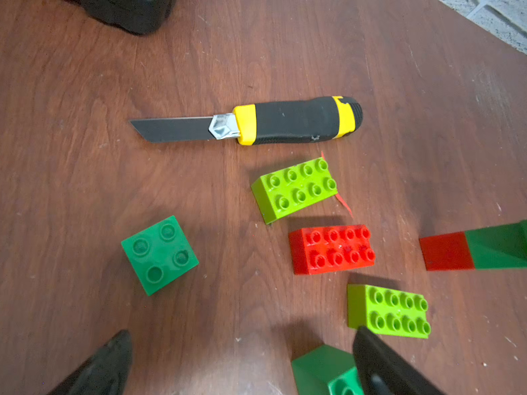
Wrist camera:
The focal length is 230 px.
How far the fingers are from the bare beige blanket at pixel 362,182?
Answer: not in frame
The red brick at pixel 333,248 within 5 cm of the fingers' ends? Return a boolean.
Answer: false
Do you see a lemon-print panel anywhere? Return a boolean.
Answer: false
